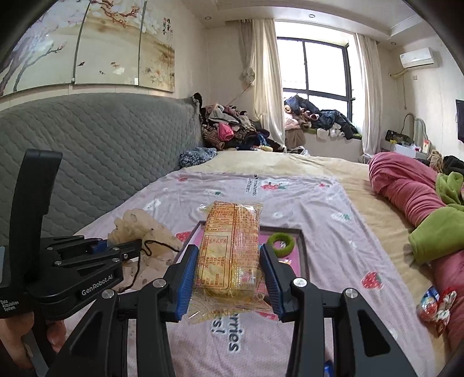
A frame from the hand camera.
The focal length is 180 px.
- Quick check: how far is the pouch near (139, 228) from the yellow snack pack near (228, 246)? No need to be exact.
- 0.11 metres
- gripper aperture needed for the yellow snack pack? No need to be exact.
- 0.04 metres
- Estimate how far from the lens the pouch is. No need to be exact.
- 0.17 metres
